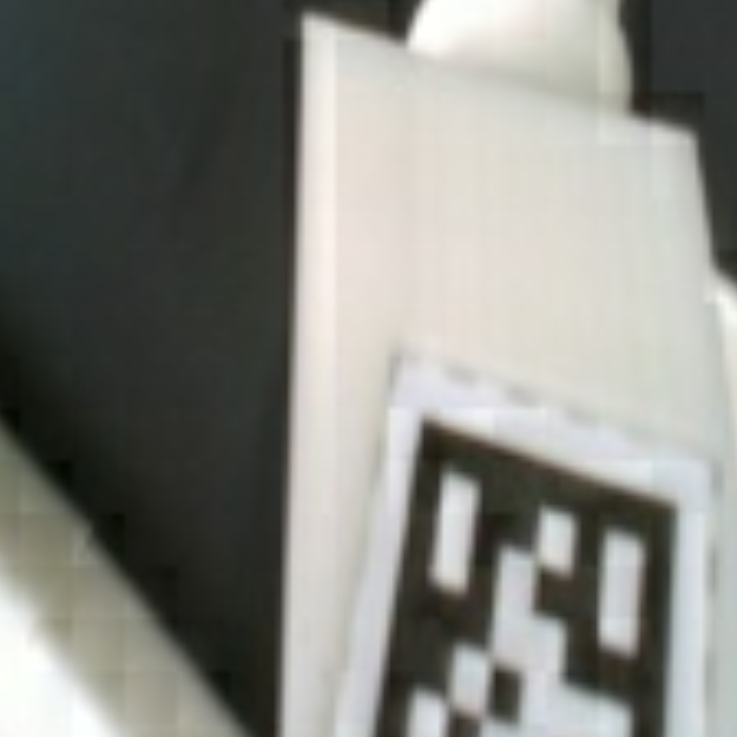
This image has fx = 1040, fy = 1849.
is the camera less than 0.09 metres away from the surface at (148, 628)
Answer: No.
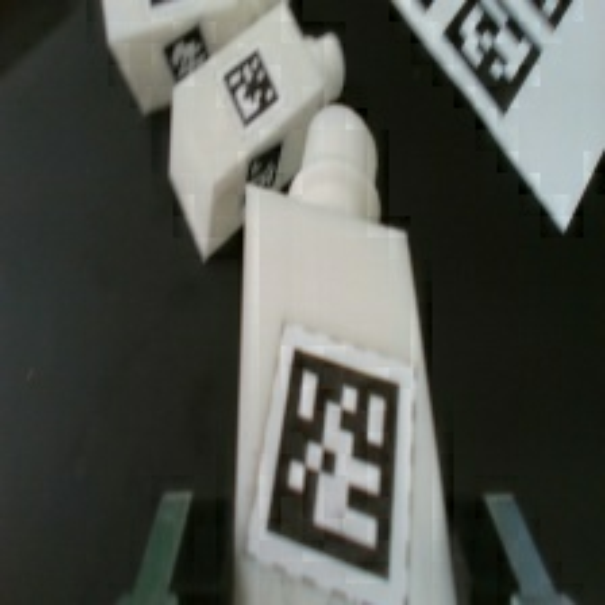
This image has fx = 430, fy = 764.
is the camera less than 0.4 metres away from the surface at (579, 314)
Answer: Yes.
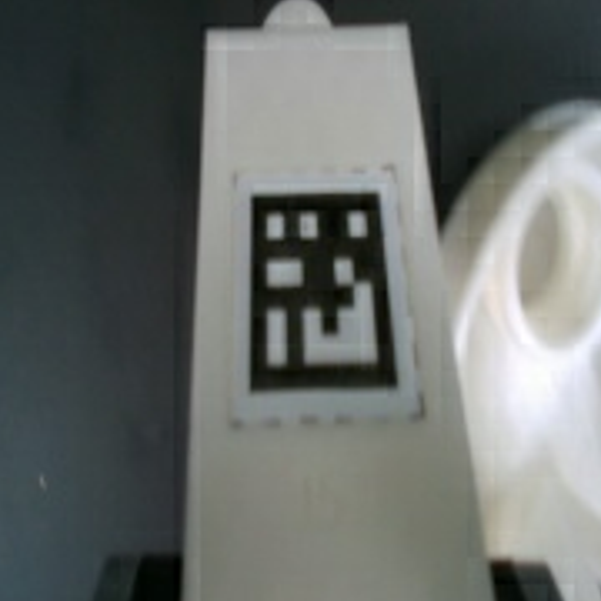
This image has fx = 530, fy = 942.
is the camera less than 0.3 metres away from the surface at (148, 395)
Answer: Yes.
